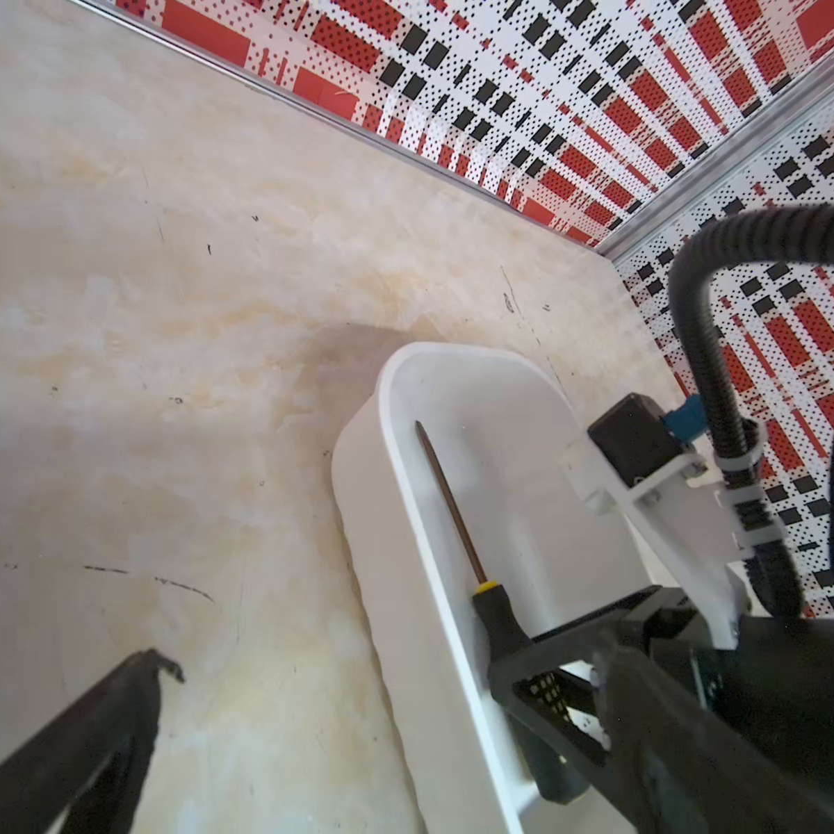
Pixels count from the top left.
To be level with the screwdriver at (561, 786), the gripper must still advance 2 in.
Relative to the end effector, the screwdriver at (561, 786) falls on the right.
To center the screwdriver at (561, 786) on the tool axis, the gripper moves 3 in right and 6 in down.
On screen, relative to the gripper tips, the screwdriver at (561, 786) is lower.
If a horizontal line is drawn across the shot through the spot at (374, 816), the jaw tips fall above it.
